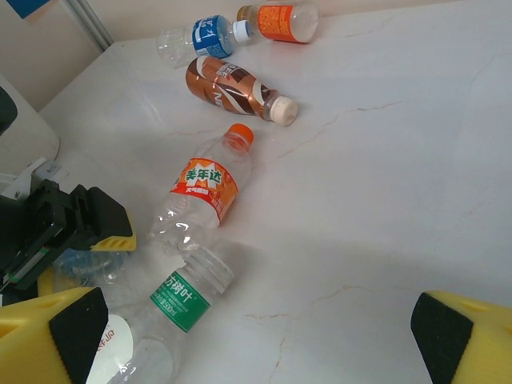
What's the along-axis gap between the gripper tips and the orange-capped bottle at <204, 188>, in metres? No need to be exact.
Roughly 0.18 metres.
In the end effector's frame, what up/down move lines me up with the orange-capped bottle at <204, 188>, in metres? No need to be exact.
Move the gripper 0.05 metres down.
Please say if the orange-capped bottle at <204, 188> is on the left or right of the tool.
From what I can see, left.
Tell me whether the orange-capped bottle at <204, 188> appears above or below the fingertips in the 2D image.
In the 2D image, the orange-capped bottle at <204, 188> is above the fingertips.
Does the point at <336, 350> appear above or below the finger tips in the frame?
The point at <336, 350> appears below the finger tips in the frame.
